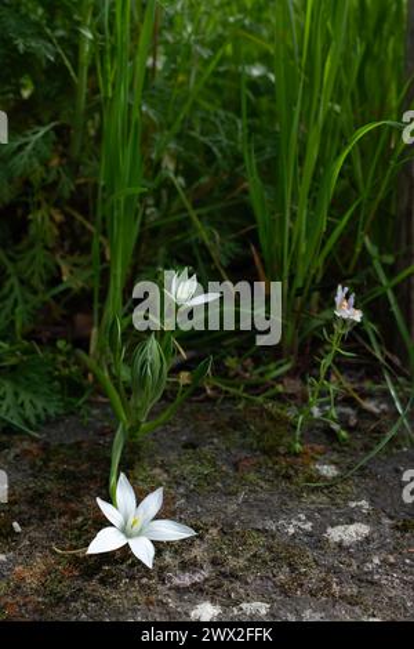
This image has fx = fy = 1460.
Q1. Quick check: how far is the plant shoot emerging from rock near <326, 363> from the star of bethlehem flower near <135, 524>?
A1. approx. 11.1 centimeters

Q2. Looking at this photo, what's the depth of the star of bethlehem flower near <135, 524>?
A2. approx. 55.2 centimeters

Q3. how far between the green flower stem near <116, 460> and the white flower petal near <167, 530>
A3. approx. 4.1 centimeters

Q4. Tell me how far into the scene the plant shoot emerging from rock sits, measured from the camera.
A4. approx. 60.8 centimeters

